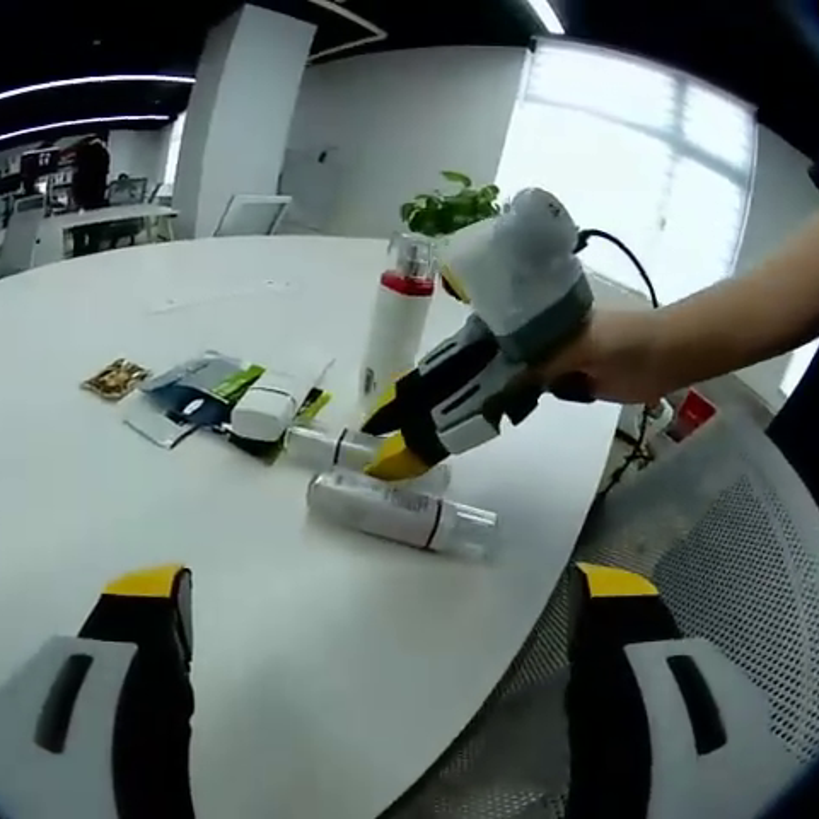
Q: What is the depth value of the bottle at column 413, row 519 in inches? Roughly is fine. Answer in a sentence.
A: By my estimate, the bottle at column 413, row 519 is 8 inches from the camera.
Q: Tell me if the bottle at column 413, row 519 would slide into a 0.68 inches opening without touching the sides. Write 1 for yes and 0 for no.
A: 0
